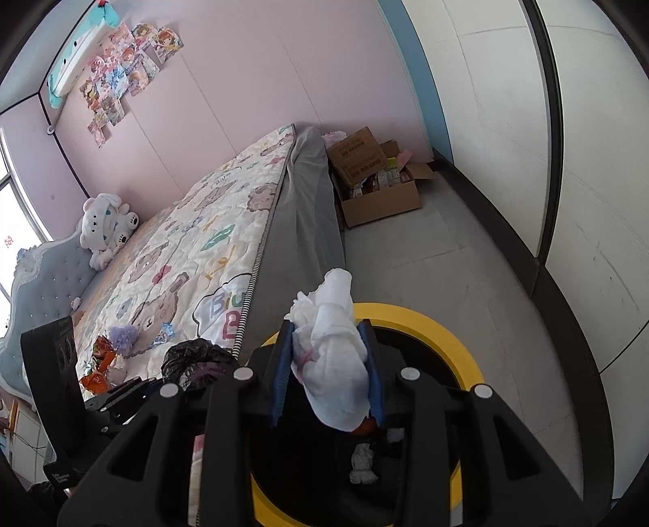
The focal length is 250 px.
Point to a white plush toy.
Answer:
(106,227)

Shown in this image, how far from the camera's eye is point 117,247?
1618mm

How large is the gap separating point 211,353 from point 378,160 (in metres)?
1.328

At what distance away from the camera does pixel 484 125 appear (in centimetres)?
61.3

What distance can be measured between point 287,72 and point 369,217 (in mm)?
1014

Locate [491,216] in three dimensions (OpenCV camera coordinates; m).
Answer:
(0.667, -0.189, 0.831)

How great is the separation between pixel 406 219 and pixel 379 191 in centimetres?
21.0

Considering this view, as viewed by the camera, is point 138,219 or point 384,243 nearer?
point 384,243

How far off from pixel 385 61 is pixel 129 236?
241.9cm

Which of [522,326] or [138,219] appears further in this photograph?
[138,219]

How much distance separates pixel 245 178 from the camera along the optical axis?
2.992 feet

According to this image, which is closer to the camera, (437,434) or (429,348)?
(437,434)

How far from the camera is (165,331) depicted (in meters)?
0.359

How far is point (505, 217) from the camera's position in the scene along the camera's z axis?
71.1 centimetres

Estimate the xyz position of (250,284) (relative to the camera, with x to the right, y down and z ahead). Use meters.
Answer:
(-0.118, 0.034, 0.375)

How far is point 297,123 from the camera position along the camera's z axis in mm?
1370

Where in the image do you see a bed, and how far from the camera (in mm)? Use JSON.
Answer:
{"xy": [203, 243], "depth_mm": 576}

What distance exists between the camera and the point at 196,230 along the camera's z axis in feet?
2.380

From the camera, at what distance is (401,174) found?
4.718 ft
